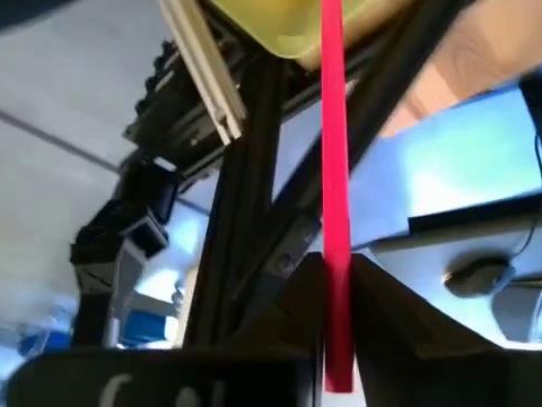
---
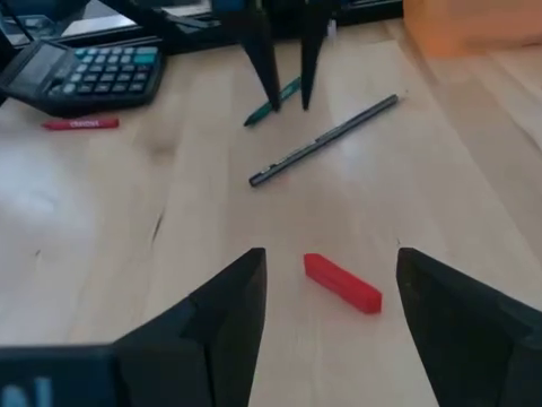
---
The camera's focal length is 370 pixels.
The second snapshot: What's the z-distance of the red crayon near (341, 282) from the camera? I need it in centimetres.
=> It's roughly 20 cm from the lens.
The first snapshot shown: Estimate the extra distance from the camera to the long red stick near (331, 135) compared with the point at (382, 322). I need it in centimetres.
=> Around 3 cm deeper.
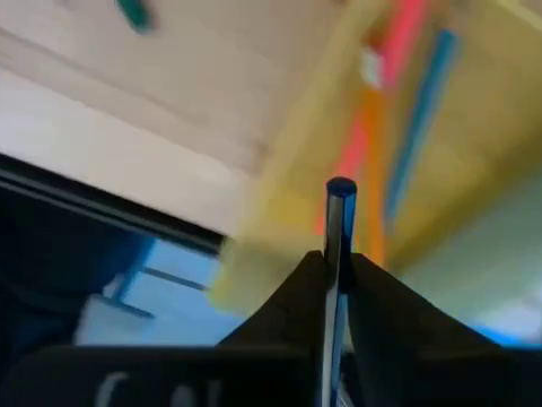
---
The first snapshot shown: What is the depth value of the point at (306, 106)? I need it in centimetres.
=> Depth: 36 cm.
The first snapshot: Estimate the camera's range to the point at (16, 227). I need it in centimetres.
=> Roughly 249 cm from the viewpoint.
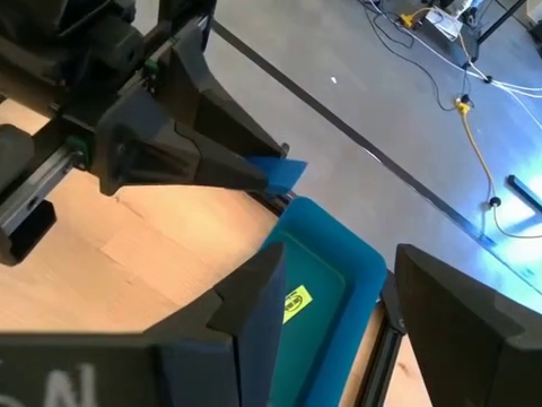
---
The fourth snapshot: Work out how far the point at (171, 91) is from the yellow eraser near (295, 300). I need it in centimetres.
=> The distance is about 26 cm.
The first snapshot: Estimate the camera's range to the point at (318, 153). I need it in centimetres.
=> I'd estimate 19 cm.
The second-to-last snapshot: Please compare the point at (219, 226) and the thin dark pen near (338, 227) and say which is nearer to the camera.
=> It's the thin dark pen near (338, 227).
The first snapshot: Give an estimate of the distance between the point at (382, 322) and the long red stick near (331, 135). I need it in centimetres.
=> Roughly 6 cm in a straight line.
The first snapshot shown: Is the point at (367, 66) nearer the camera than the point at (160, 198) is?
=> Yep
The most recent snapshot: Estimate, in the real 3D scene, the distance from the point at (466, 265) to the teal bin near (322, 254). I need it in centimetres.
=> roughly 168 cm
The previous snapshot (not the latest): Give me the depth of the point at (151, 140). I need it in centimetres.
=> Depth: 22 cm.
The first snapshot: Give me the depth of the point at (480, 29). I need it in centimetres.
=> Looks like 29 cm.
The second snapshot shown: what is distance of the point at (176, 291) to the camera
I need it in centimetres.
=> I'd say 23 cm.
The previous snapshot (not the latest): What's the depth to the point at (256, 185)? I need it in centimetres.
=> Around 23 cm.
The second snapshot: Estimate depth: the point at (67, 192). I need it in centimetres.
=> Around 32 cm.
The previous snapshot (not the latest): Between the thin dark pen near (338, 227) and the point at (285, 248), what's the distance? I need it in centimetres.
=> About 17 cm apart.
